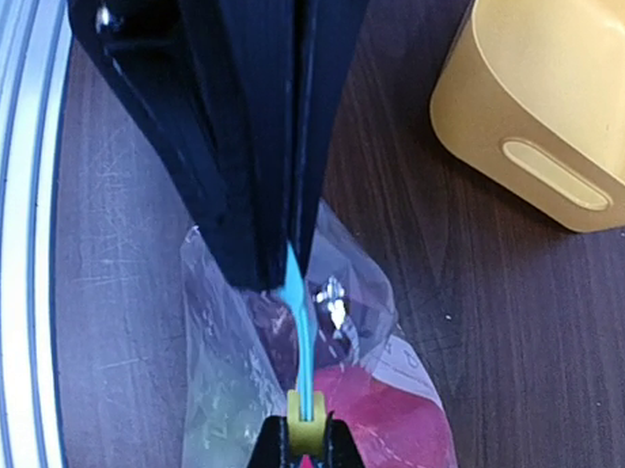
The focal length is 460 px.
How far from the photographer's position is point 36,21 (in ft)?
1.052

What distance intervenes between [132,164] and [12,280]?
12.2 cm

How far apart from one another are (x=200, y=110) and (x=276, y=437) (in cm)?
6.8

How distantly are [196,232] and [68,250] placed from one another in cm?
9.3

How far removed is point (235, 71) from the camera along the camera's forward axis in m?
0.065

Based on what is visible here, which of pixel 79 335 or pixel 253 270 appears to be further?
pixel 79 335

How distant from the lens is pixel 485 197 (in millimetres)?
336

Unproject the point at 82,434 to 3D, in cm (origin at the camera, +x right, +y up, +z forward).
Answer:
(-15.3, -13.9, 26.5)

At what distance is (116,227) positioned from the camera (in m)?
0.297

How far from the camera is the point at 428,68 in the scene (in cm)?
35.4

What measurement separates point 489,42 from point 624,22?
0.634 feet

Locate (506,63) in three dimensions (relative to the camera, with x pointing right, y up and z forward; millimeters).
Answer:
(172, 148, 362)

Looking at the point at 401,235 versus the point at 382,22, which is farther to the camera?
the point at 382,22

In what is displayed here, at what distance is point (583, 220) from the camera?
300 millimetres

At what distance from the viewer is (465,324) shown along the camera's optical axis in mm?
313

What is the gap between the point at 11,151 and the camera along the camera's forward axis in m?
0.296
